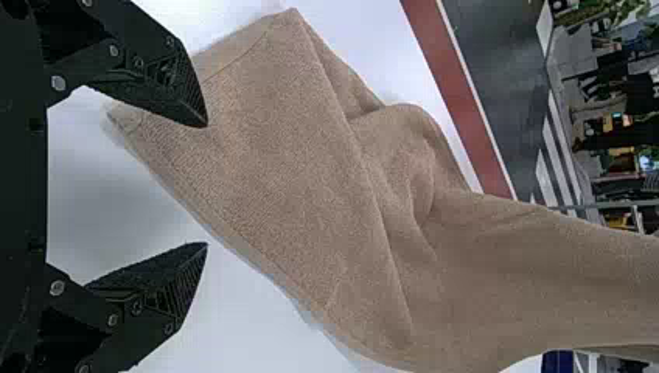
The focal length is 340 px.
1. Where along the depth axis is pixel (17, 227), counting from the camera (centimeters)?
Approximately 8.2 cm.
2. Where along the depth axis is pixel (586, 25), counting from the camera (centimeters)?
Approximately 682.5 cm.
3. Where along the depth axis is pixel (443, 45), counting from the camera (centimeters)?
Approximately 257.4 cm.
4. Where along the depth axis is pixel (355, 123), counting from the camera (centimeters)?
Approximately 32.1 cm.
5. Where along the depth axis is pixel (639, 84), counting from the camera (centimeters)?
Approximately 523.1 cm.
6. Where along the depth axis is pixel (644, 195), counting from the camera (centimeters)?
Approximately 614.5 cm.
